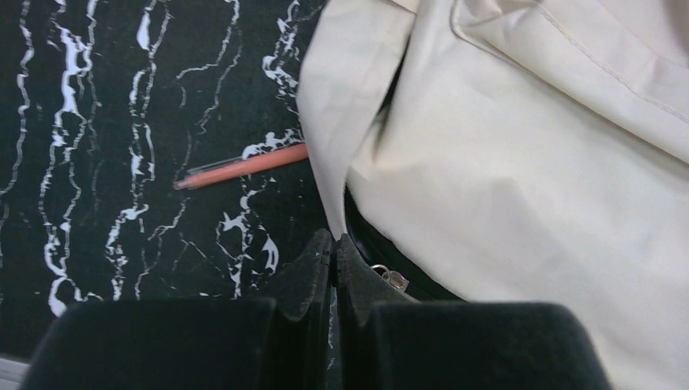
[INFO] estimated depth of the surface at (x=260, y=157): 10.4 inches
[INFO] the surface at (x=496, y=148) z-depth: 7.9 inches
[INFO] camera-nearest of the surface at (x=227, y=249) and the surface at (x=506, y=210): the surface at (x=506, y=210)
[INFO] depth of the surface at (x=660, y=80): 7.3 inches
